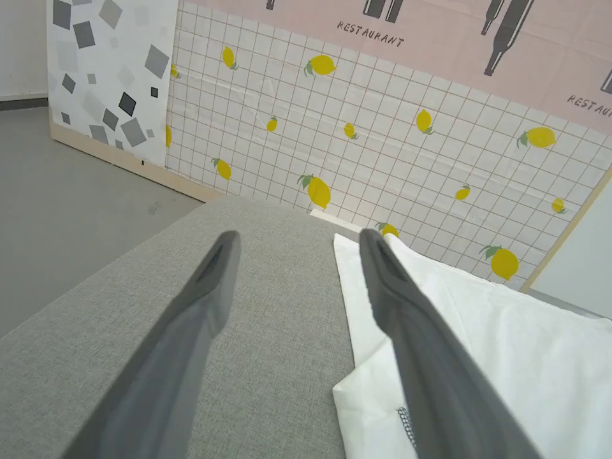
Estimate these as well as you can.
> camera to the spot at pixel x=508, y=131 distance pls
(in cm) Format: JSON
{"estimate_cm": 81.2}
> Checking: how far is the spot at pixel x=387, y=382 from the garment at x=492, y=332 in cm? Format: JSON
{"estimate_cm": 17.7}
> Do you think the garment at x=492, y=332 or the spot at pixel x=214, y=410 is closer to the camera? Format: JSON
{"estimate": "spot at pixel x=214, y=410"}
> Depth reading at the spot at pixel x=15, y=120 in cm? Format: JSON
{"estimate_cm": 129.5}
> Is the spot at pixel x=238, y=421 nearer than 30 cm to the camera or not? Format: JSON
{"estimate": true}
> what depth is the spot at pixel x=396, y=173 at
(in cm) Format: JSON
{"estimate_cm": 92.5}
